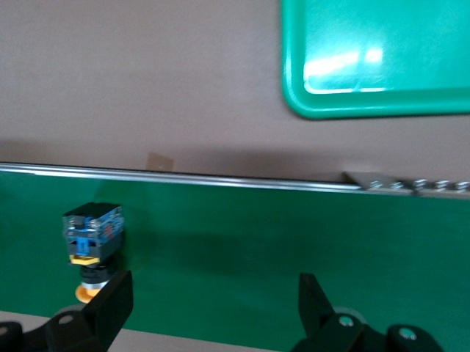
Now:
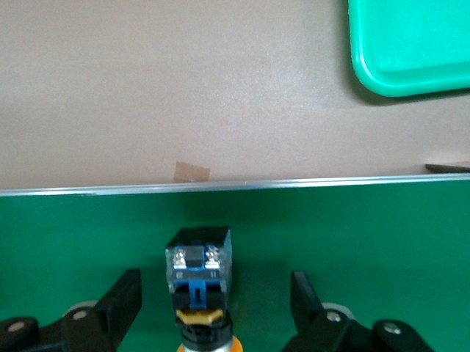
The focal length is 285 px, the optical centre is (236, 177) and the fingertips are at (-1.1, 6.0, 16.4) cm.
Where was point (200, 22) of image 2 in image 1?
[171, 41]
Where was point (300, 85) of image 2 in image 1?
[247, 99]
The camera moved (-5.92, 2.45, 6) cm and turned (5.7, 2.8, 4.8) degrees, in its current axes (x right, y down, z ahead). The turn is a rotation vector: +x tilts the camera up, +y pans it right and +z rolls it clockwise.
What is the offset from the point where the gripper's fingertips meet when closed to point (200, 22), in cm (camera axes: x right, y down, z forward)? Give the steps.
Same point in image 1: (171, 41)
Lens distortion: small
Corrected for the turn = (171, 41) rotated by (-5.7, -2.8, -4.8) degrees = (149, 79)
Parallax in y = 79 - 22 = 57 px
Pixels from centre = 79 - 177 = -98 px
Depth = (focal length * move down - pixels from centre * move ahead) / parallax = (285 * 2.45 - (-98) * 6) / 57 = (698.25 - (-588)) / 57 = 1286.25 / 57 = 22.6 cm
Right of the camera = (x - centre x) * depth / focal length = (200 - 236) * 22.6 / 285 = -2.9 cm
Down from the camera = (y - centre y) * depth / focal length = (22 - 177) * 22.6 / 285 = -12.3 cm
From the fingertips = (right, down, depth) - fingertips = (-2.9, -12.3, 22.6) - (-1.1, 6.0, 16.4) = (-1.8, -18.3, 6.2) cm
Between the fingers? no
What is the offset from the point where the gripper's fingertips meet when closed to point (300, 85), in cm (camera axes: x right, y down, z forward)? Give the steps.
Same point in image 1: (247, 99)
Lens distortion: small
Corrected for the turn = (247, 99) rotated by (-5.7, -2.8, -4.8) degrees = (228, 129)
Parallax in x = 228 - 300 = -72 px
Pixels from centre = 228 - 236 = -8 px
Depth = (focal length * move right - pixels from centre * move ahead) / parallax = (285 * (-5.92) - (-8) * 6) / (-72) = (-1687.2 - (-48)) / (-72) = -1639.2 / (-72) = 22.8 cm
Right of the camera = (x - centre x) * depth / focal length = (300 - 236) * 22.8 / 285 = 5.1 cm
Down from the camera = (y - centre y) * depth / focal length = (85 - 177) * 22.8 / 285 = -7.4 cm
From the fingertips = (right, down, depth) - fingertips = (5.1, -7.4, 22.8) - (-1.1, 6.0, 16.4) = (6.2, -13.4, 6.4) cm
Between the fingers? no
